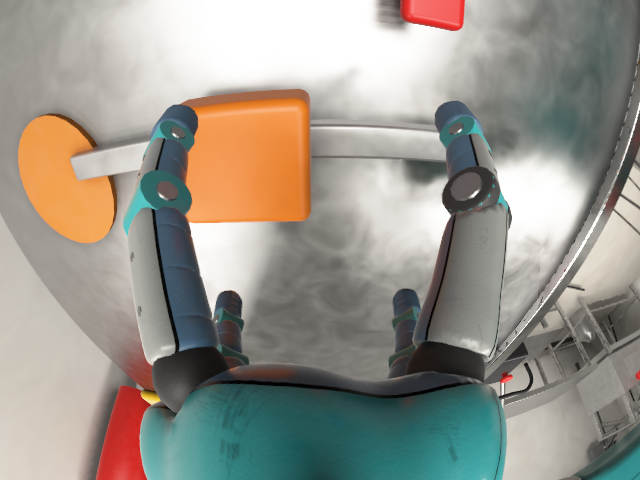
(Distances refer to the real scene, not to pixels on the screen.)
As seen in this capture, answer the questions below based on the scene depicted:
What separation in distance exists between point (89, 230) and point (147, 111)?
18.8 cm

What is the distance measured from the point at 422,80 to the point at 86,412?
1139 mm

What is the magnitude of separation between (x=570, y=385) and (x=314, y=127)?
2588 millimetres

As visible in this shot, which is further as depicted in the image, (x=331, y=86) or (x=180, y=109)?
(x=331, y=86)

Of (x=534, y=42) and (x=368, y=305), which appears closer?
(x=534, y=42)

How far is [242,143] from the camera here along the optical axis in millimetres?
162

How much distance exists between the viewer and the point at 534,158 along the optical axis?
0.235 metres

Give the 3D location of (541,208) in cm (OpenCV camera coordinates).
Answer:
(27.9, -4.0, 27.6)

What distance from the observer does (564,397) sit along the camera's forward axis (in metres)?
2.245

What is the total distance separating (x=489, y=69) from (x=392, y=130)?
113 mm

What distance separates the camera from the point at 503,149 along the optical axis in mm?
231

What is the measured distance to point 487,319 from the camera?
0.142 ft

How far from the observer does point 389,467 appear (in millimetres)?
25

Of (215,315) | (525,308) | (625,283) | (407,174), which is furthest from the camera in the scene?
(625,283)

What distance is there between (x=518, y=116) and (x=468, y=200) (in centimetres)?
24.6

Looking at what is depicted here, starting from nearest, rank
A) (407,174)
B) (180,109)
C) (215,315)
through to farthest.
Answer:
(180,109), (215,315), (407,174)

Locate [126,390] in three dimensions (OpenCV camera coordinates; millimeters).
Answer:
(-653, 508, 694)

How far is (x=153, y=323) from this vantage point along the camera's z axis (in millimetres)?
43

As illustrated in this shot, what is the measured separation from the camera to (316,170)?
250 millimetres

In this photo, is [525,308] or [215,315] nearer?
[215,315]

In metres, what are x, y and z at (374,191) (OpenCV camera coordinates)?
(0.053, -0.047, 0.265)

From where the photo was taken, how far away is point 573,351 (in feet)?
8.941

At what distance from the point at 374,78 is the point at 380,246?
0.179 metres
